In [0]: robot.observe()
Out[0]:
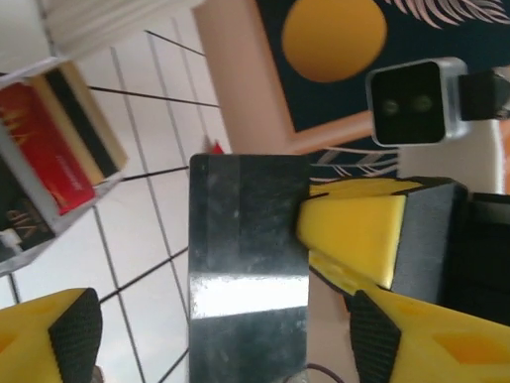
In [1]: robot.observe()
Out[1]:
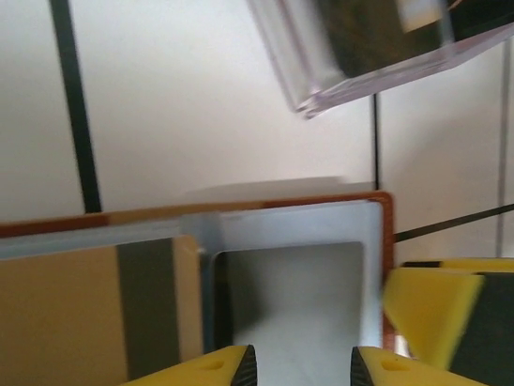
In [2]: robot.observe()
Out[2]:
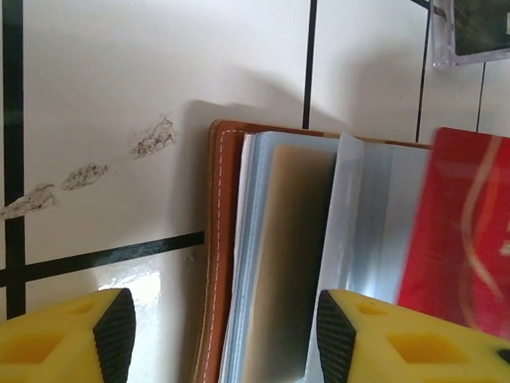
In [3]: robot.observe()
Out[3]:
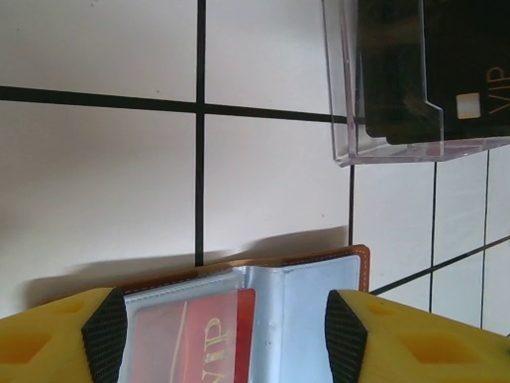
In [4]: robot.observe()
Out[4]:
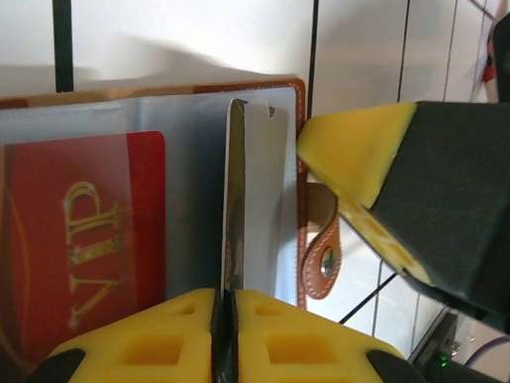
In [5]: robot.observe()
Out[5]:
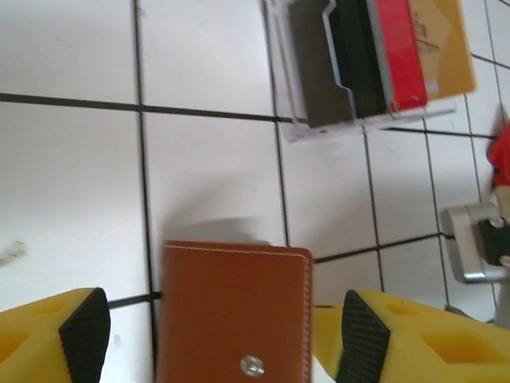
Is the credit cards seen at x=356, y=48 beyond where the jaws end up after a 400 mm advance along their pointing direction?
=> nope
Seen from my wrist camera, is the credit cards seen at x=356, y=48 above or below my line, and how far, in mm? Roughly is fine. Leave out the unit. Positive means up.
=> 27
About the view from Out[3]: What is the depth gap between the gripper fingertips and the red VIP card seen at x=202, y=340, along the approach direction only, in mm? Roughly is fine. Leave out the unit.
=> 28
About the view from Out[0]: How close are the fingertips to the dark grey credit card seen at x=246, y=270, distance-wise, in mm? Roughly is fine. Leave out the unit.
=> 46
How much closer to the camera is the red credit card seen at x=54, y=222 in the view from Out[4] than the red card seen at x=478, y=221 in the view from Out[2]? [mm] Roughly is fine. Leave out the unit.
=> 50
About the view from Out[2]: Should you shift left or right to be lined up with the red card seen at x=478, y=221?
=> right
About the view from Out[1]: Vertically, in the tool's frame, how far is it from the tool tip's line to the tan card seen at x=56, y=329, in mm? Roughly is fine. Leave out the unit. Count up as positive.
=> 21
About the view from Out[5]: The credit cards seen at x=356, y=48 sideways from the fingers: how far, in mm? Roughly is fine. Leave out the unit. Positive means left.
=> -85
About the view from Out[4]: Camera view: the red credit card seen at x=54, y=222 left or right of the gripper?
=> left
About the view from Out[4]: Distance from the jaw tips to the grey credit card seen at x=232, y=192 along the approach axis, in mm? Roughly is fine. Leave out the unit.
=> 17
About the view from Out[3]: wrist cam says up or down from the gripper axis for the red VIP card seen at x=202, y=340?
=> down
